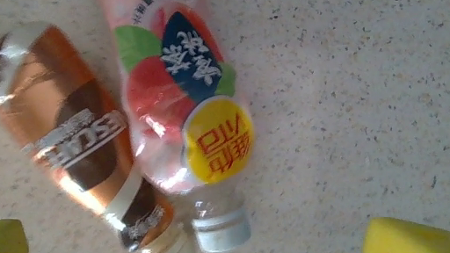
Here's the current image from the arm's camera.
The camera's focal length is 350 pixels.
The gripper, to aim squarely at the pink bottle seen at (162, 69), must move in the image up.
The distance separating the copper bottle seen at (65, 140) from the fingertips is 11cm.
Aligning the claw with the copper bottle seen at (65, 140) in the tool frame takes 6cm left and 2cm down.
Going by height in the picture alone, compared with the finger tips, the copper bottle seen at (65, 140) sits higher.
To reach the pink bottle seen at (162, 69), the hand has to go left.
